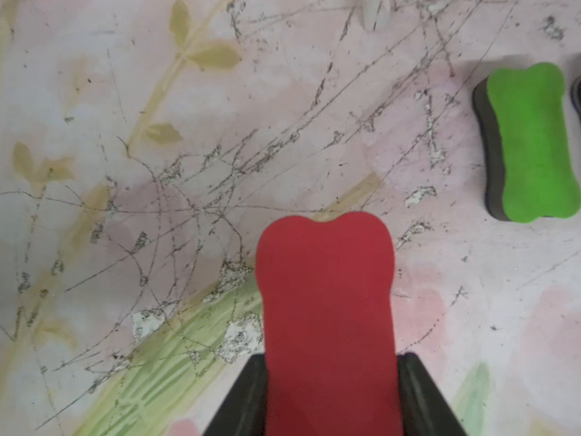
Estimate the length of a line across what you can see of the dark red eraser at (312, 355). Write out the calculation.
Actual span ≈ 3.2 cm
Opposite edges: (265, 356), (395, 354)
Apparent span = √((395 - 265)² + (356 - 354)²) = 130 px
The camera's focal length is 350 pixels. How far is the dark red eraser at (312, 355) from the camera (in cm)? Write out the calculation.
Depth = focal length · actual span / apparent span = 350 · 3.2 / 130 = 8.6 cm
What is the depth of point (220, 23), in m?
0.198
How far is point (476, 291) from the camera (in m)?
0.184
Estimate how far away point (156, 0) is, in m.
0.200
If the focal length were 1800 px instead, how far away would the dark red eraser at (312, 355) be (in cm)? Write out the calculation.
Depth = focal length · actual span / apparent span = 1800 · 3.2 / 130 = 44.3 cm
